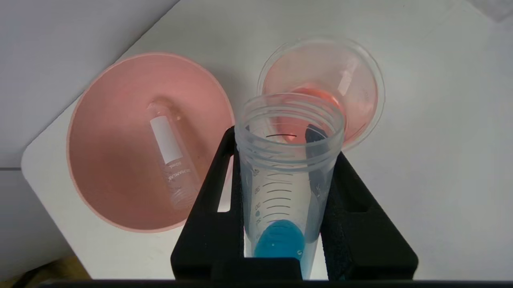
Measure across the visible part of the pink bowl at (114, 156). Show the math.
True size: about 14.7 cm
Opposite edges: (102, 219), (183, 57)
Size in the image = sqrt((183 - 102)^2 + (219 - 57)^2) = 181 px
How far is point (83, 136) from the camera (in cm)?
23.1
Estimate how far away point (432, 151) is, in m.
0.252
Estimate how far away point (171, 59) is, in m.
0.216
